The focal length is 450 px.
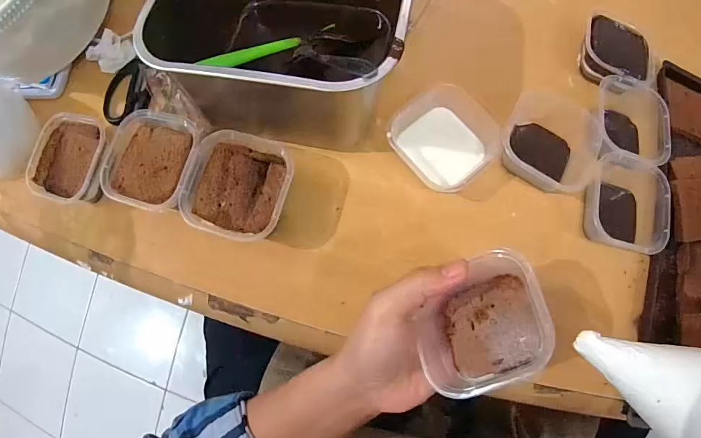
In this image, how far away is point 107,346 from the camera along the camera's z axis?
1032 millimetres

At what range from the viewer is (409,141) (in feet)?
1.175

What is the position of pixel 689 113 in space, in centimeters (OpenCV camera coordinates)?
(35.7, -11.4, 36.2)

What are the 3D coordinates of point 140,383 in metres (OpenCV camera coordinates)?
(-0.548, 0.424, 1.013)

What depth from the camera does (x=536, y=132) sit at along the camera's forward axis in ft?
1.217

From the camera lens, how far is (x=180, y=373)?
102.1 cm

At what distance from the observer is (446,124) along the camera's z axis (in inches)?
14.22

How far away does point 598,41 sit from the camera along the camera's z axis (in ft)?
1.135

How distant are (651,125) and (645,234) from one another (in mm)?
115

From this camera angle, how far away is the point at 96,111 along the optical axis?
37.5cm

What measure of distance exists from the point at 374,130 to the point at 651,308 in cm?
28.7

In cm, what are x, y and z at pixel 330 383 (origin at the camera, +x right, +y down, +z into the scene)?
(-1.2, 10.1, 26.1)

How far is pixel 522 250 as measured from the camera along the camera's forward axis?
347mm

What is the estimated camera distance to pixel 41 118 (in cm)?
38.2

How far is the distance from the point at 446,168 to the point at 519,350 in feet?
0.526
